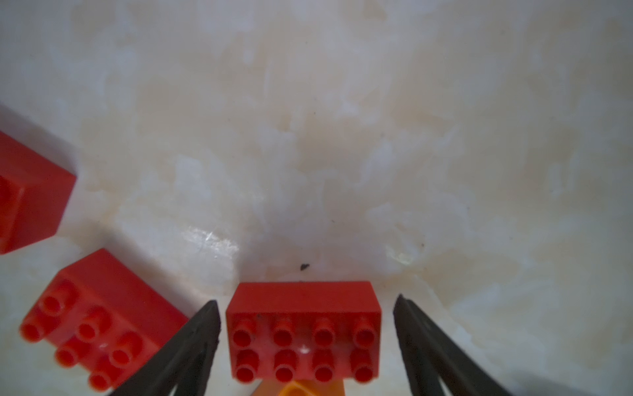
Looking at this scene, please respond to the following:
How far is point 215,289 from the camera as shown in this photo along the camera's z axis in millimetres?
108

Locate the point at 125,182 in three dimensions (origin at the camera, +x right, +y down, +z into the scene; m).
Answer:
(-0.083, -0.004, 0.099)

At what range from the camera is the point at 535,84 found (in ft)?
0.298

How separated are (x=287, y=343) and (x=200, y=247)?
2.19 inches

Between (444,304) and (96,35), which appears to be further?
(444,304)

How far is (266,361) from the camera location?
0.298 feet

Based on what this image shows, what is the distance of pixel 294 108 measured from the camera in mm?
93

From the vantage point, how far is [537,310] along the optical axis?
0.358 ft

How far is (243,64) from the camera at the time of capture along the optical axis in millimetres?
90

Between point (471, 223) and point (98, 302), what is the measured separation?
16.2 cm

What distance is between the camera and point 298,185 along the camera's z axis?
99 mm

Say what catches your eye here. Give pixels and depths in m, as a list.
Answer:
- red brick (303,329): 0.089 m

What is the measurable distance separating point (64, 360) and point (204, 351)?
0.200ft

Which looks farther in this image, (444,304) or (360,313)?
(444,304)

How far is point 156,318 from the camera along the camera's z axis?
0.099 m

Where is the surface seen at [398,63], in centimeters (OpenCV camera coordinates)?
(3.6, -4.9, 9.0)
